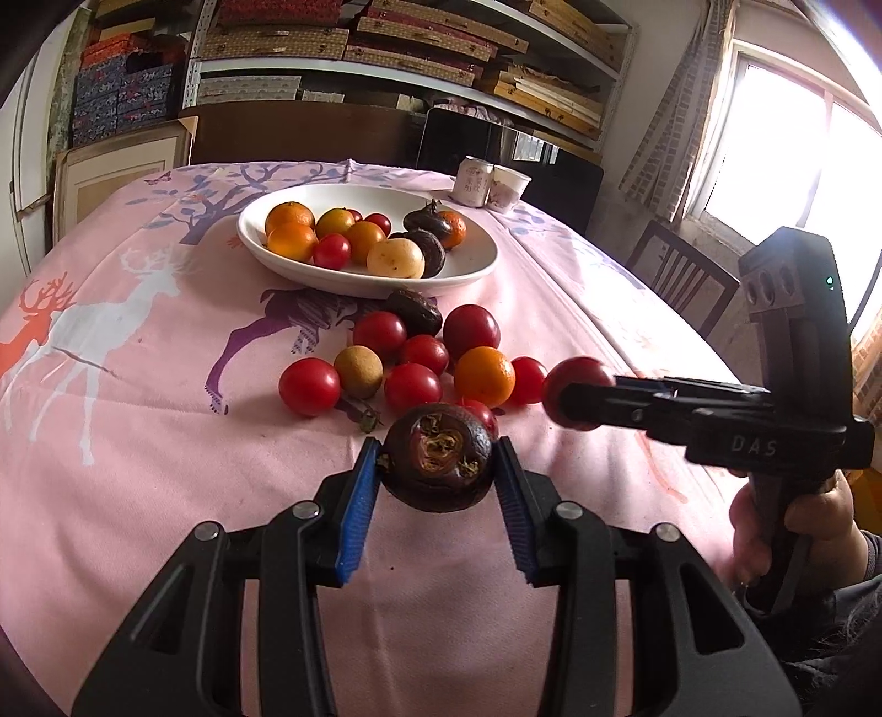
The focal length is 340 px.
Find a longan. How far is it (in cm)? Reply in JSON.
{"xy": [359, 370], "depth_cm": 17.3}
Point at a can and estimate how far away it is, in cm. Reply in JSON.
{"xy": [472, 182], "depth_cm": 54.7}
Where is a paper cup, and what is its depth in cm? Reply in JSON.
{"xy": [510, 188], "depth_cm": 55.7}
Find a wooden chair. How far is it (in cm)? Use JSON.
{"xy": [684, 276], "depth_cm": 79.6}
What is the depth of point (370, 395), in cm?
17.8
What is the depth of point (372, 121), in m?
1.018
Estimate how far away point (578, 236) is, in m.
0.580
